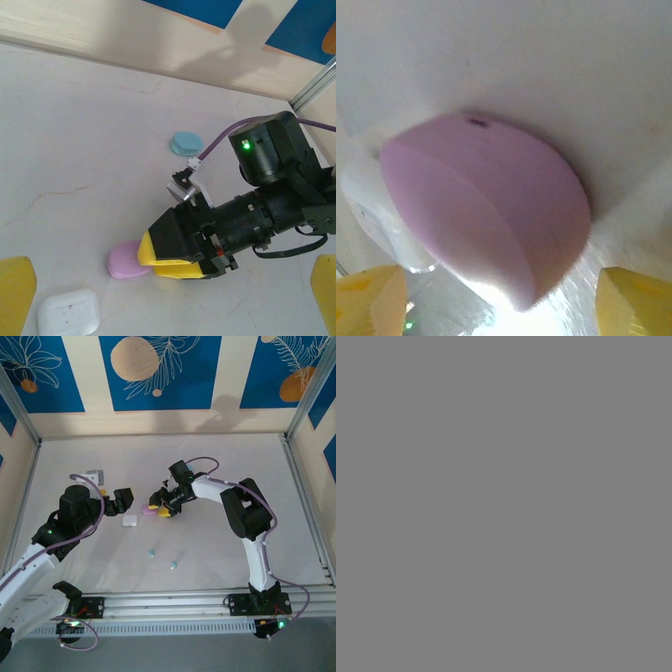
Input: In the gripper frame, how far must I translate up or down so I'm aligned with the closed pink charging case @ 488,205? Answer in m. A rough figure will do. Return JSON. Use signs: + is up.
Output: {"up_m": 0.03}
